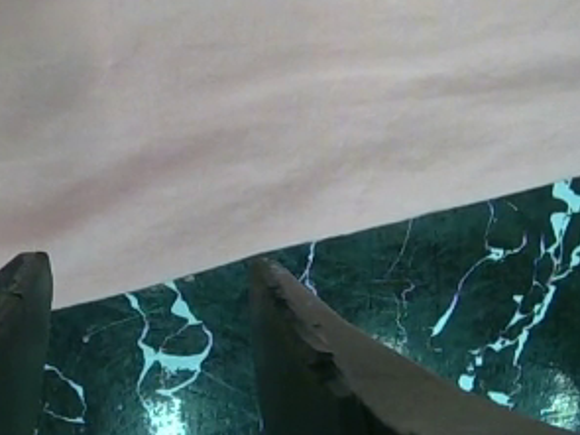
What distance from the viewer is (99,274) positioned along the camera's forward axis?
0.766ft

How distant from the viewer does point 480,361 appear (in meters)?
0.33

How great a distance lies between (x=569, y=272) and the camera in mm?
323

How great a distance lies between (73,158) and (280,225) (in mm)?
70

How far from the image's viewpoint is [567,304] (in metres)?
0.33

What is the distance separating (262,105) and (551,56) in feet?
0.33

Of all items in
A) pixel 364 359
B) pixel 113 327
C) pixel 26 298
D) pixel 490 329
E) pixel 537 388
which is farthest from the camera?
pixel 537 388

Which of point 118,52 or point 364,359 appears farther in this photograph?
point 118,52

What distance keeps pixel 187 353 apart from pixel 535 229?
0.14 metres

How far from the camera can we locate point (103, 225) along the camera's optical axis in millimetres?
228

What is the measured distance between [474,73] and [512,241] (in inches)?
2.95

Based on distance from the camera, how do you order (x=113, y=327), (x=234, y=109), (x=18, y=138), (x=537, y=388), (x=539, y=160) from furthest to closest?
(x=537, y=388) → (x=539, y=160) → (x=113, y=327) → (x=234, y=109) → (x=18, y=138)

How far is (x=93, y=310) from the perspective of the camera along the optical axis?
0.805 feet

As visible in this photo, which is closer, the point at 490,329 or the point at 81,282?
the point at 81,282

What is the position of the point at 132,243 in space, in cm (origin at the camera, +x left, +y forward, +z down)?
(4.8, 23.2, 0.8)

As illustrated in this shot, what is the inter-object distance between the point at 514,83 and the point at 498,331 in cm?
10.5

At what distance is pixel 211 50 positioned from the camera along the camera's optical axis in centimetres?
22.0

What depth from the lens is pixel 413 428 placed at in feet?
0.24

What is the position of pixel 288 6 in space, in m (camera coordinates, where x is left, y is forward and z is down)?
(0.001, 0.224, -0.061)

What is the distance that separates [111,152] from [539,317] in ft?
0.63

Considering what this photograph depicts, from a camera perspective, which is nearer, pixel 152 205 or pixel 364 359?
pixel 364 359

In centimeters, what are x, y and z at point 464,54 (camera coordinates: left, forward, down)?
(-5.5, 25.4, -5.2)

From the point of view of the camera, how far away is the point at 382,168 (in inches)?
10.13
